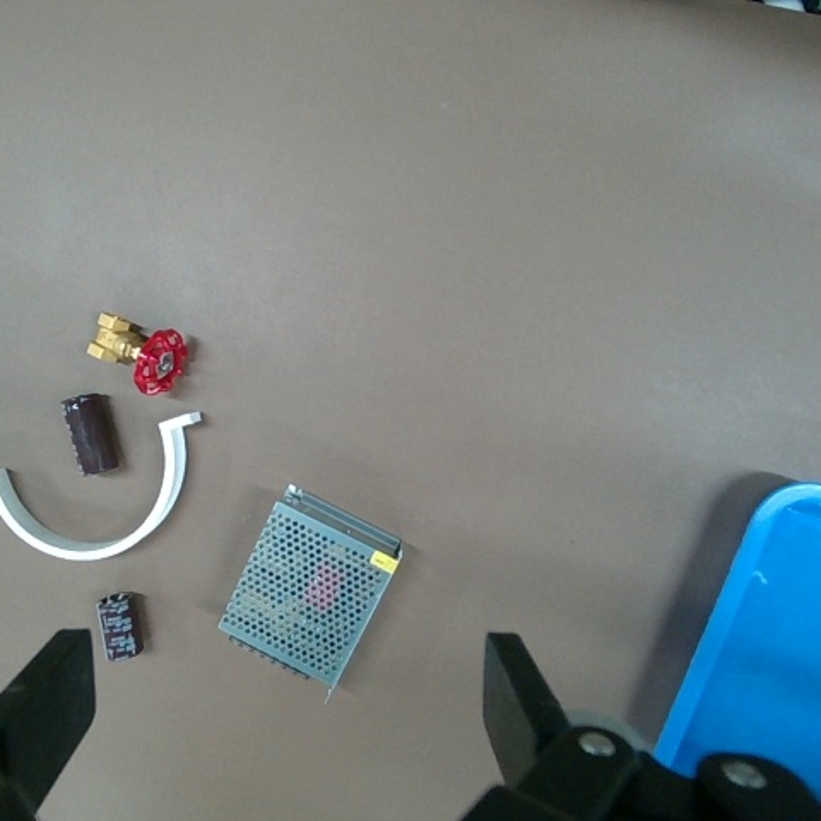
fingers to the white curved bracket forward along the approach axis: 14 inches.
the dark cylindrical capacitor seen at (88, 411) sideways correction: Left 7 inches.
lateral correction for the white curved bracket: Left.
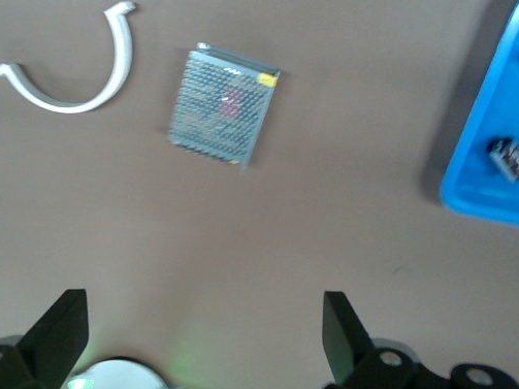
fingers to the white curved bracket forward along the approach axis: 12 inches.
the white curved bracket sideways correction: Left 5 inches.
